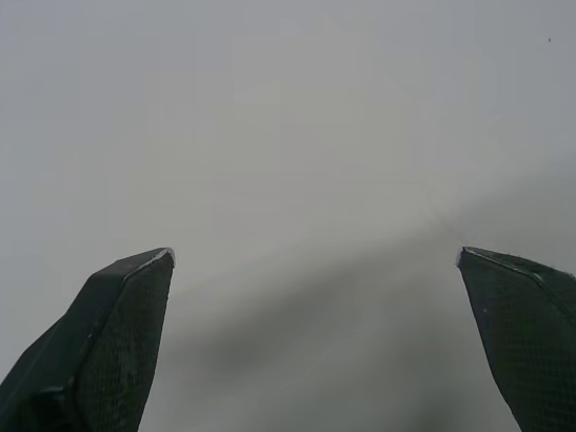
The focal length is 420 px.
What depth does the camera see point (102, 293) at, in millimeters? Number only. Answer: 68
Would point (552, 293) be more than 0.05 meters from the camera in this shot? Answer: Yes.
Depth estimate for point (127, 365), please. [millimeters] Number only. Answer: 70
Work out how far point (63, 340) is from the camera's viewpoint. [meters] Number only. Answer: 0.06
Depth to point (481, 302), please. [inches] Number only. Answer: 4
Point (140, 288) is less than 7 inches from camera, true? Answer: Yes.
